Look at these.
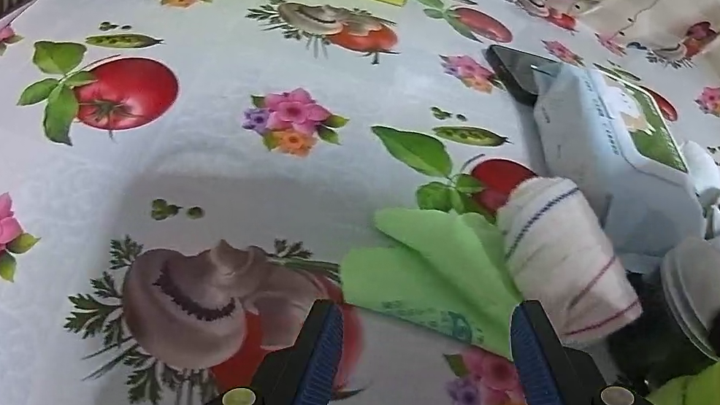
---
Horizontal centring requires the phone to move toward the left.
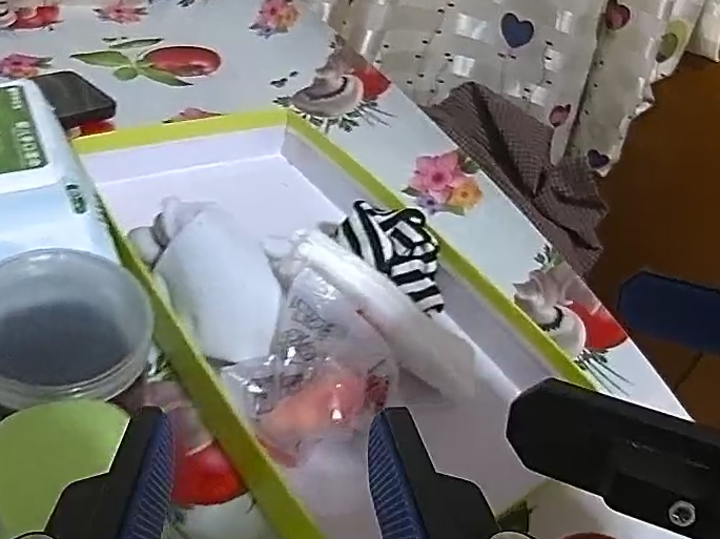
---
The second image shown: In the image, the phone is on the left.
